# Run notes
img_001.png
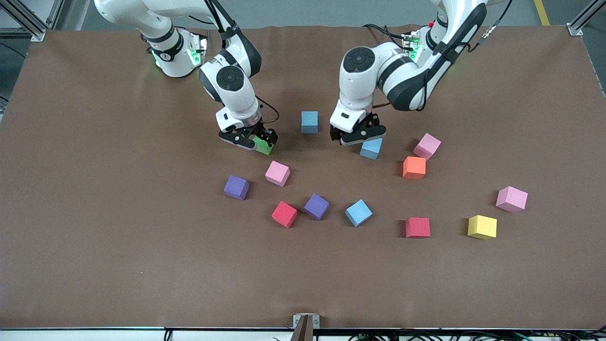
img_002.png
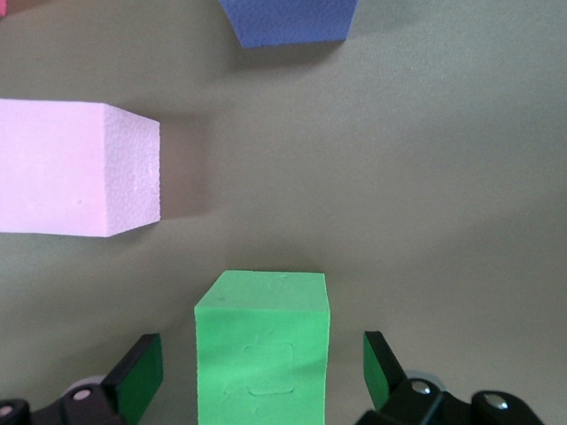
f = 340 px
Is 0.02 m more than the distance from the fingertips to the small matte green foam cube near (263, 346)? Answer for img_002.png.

yes

